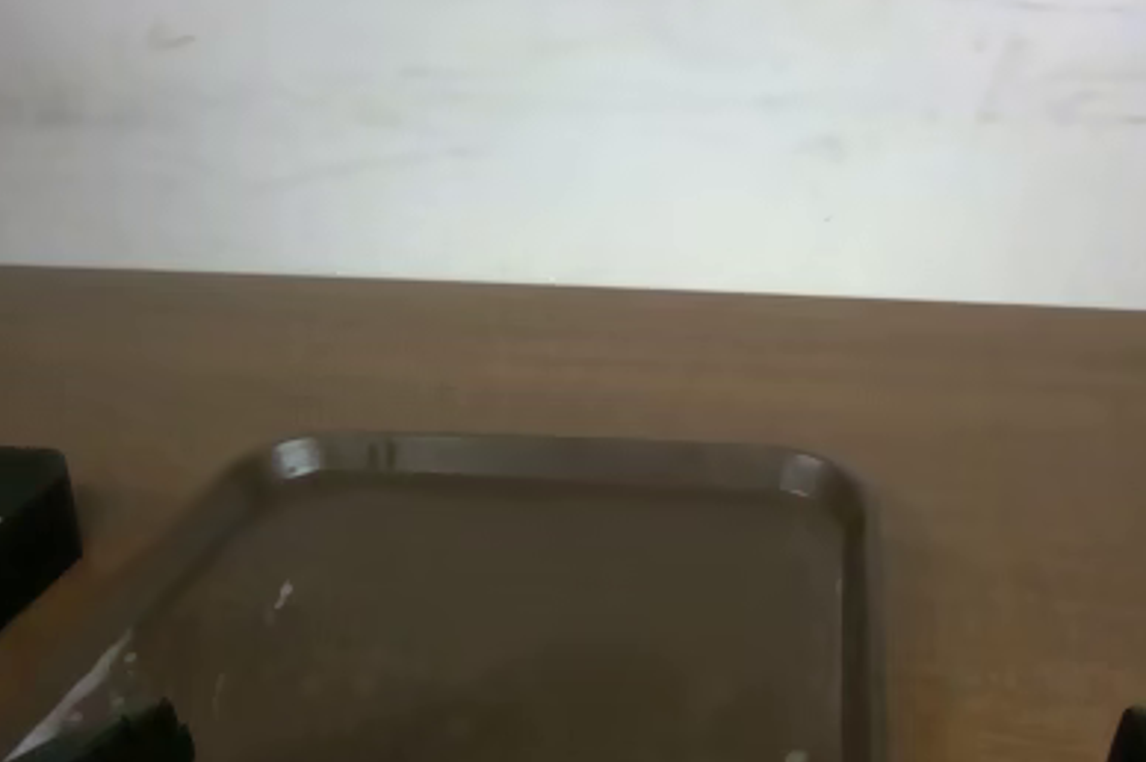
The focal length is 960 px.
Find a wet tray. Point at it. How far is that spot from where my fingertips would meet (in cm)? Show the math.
Where the fingertips would meet: at (639, 750), depth ≈ 9.5 cm
Wet tray: at (509, 651), depth ≈ 35.6 cm
Ahead = object depth - fingertip depth = 35.6 - 9.5 = 26.1 cm
Right of the fingertips ≈ -4.9 cm
Down from the fingertips ≈ 5.9 cm
Total distance = √(ahead² + right² + down²) = √(26.1² + (-4.9)² + 5.9²) = 27.2 cm
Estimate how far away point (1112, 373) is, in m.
0.521
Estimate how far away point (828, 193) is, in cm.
60.4
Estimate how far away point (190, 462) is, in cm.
49.5
